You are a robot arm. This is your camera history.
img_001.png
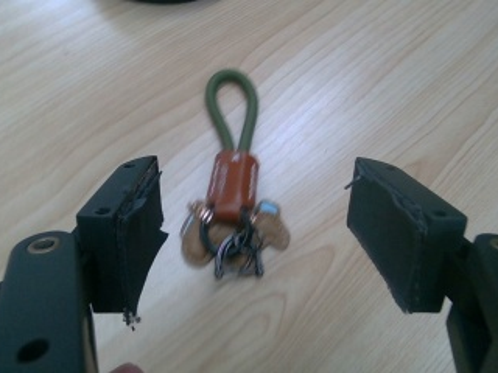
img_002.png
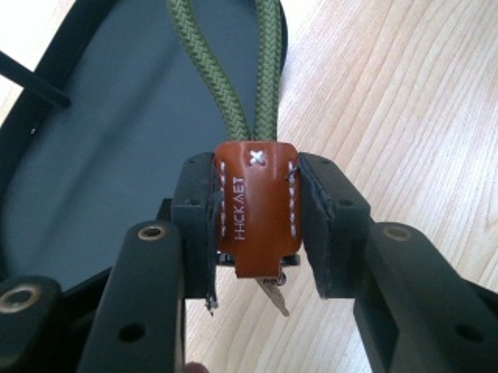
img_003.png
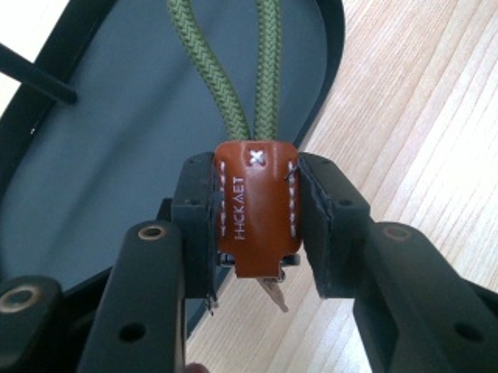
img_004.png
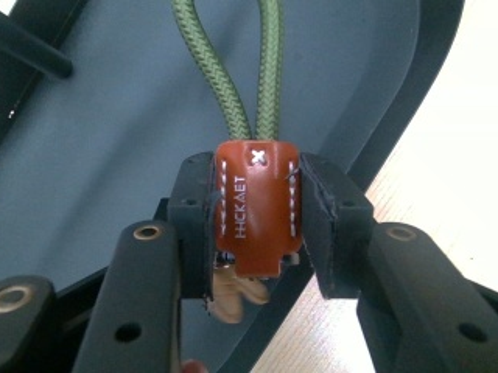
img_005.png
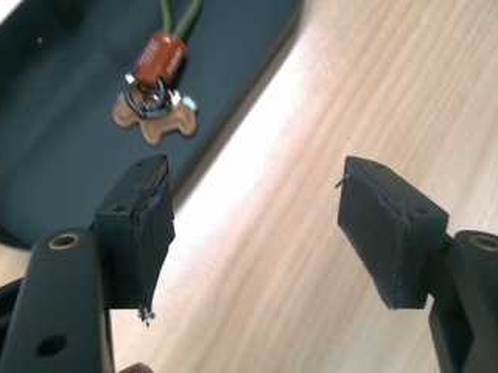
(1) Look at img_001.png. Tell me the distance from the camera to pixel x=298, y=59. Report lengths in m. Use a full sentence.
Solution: From where the picture was taken, pixel x=298, y=59 is about 0.234 m away.
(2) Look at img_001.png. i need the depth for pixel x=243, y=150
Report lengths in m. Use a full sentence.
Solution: Pixel x=243, y=150 is at a depth of 0.202 m.
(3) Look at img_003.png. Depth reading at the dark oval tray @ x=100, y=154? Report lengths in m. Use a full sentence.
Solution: Along the camera's viewing axis, the dark oval tray @ x=100, y=154 is 0.215 m out.
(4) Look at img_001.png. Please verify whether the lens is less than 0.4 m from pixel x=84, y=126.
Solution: yes
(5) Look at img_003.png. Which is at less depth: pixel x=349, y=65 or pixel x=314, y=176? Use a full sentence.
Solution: Of pixel x=349, y=65 and pixel x=314, y=176, the shallower in depth is pixel x=314, y=176.
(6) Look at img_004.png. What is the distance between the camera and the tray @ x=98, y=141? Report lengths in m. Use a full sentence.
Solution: The camera depth at the tray @ x=98, y=141 is 0.159 m.
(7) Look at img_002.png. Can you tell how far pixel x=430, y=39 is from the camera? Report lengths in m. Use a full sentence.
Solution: From the lens, pixel x=430, y=39 is about 0.262 m away.
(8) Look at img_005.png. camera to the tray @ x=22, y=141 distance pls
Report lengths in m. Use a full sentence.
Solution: Along the camera's viewing axis, the tray @ x=22, y=141 is 0.226 m out.
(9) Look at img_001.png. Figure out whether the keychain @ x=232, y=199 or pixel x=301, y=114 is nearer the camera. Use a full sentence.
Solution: Looking at pixel x=301, y=114 and the keychain @ x=232, y=199, the camera sits closer to the keychain @ x=232, y=199.
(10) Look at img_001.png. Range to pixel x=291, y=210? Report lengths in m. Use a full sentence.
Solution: Pixel x=291, y=210 lies at roughly 0.195 m from the camera.
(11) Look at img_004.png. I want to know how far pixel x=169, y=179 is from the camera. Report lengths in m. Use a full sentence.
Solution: The z-distance from the camera to pixel x=169, y=179 is 0.162 m.
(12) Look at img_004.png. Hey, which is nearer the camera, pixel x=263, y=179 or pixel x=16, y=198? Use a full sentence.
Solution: Pixel x=263, y=179 and pixel x=16, y=198 differ in depth, and the closer of them is pixel x=263, y=179.
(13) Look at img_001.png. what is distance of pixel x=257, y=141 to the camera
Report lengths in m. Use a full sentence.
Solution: The range from the camera to pixel x=257, y=141 is 0.209 m.
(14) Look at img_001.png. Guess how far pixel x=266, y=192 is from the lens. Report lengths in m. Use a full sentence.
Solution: The range from the camera to pixel x=266, y=192 is 0.198 m.
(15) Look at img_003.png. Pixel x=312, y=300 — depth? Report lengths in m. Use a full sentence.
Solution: Pixel x=312, y=300 has a depth from the camera of 0.219 m.
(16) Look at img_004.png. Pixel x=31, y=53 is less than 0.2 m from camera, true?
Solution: yes
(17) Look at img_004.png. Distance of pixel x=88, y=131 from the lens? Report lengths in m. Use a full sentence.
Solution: The depth of pixel x=88, y=131 is 0.159 m.
